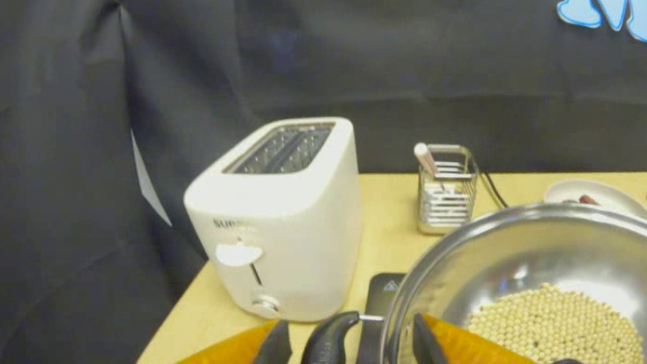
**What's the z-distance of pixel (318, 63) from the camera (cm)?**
51.4

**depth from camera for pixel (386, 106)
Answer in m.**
0.534

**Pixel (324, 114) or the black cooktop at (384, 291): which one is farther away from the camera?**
pixel (324, 114)

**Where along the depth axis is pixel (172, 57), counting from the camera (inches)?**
20.6

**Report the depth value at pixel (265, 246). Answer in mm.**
218

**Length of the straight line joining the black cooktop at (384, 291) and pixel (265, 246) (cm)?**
12.7

